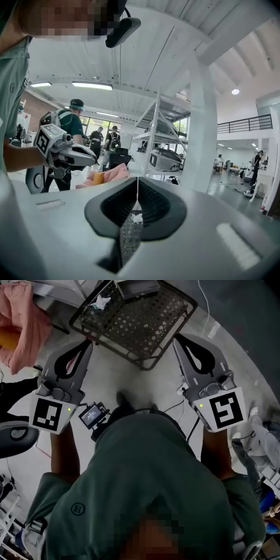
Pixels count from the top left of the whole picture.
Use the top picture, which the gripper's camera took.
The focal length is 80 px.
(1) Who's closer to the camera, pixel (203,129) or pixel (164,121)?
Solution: pixel (203,129)
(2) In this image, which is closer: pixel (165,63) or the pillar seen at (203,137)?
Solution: the pillar seen at (203,137)
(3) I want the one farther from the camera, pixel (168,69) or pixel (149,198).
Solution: pixel (168,69)
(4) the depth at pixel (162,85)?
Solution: 161.8 centimetres
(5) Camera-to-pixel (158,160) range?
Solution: 90.0 centimetres
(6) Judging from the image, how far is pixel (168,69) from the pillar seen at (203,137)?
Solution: 134.7 centimetres
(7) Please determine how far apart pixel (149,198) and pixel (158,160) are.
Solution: 85.6 centimetres
